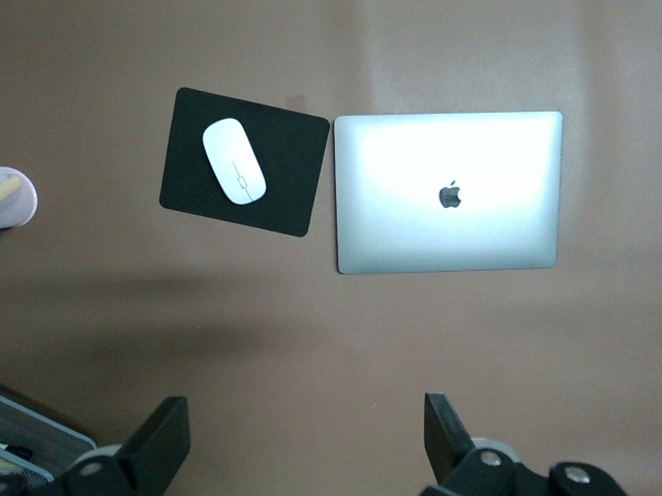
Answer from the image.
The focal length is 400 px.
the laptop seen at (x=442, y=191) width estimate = 20.8 centimetres
